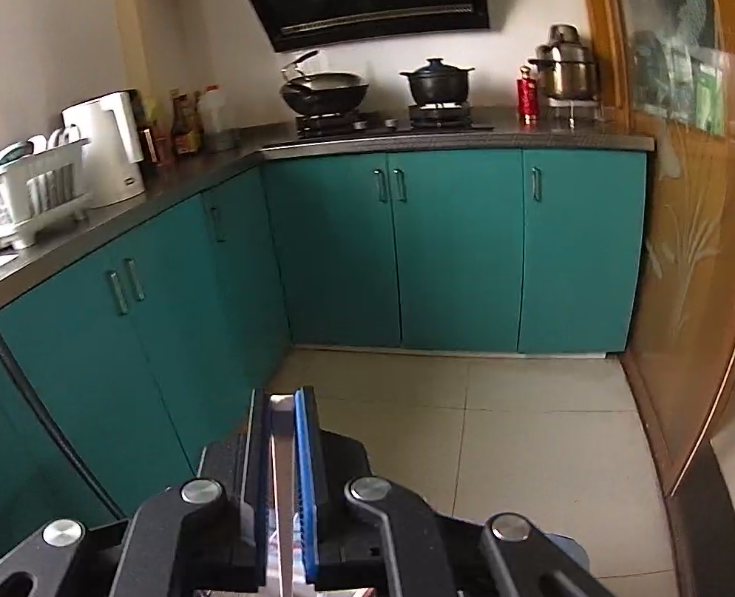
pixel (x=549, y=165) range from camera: 1.25m
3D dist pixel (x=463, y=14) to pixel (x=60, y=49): 1.44m
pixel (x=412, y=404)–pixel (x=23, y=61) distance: 1.65m
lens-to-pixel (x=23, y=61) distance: 0.95m
